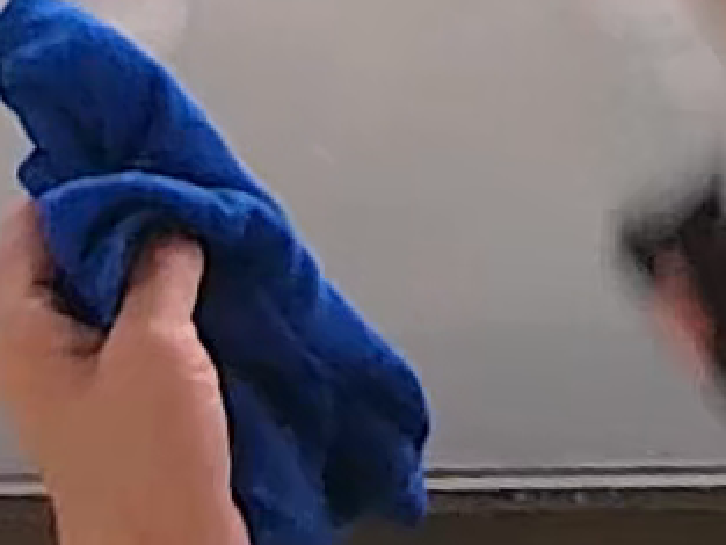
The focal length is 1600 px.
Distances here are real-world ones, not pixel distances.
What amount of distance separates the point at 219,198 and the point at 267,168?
0.795 m

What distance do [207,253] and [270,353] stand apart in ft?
0.113

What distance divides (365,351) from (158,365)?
3.10 inches

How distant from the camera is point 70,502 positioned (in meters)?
0.417

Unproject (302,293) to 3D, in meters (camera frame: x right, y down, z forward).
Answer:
(-0.017, 0.006, 0.462)

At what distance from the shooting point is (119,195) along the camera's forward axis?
0.430m

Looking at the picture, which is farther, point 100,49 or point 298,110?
point 298,110

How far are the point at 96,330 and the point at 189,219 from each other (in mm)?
40

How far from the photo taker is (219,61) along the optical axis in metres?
1.196

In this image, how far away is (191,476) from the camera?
0.415 m

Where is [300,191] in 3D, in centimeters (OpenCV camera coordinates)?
(-4.9, -6.3, 124.4)

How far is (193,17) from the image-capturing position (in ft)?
3.856

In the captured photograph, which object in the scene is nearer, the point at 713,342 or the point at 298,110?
the point at 713,342

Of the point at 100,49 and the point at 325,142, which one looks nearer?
the point at 100,49

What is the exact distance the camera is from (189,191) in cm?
43.9

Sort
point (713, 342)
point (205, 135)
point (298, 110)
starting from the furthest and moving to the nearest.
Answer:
point (298, 110), point (205, 135), point (713, 342)

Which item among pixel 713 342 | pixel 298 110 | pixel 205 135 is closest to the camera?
pixel 713 342

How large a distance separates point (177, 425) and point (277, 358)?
0.167 feet

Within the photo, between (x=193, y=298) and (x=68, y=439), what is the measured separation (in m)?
0.052

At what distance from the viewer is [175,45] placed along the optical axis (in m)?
1.177

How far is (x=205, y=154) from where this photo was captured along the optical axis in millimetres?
455

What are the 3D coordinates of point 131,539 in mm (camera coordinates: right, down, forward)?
(-59, 67, 408)

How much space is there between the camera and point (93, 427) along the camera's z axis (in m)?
0.419
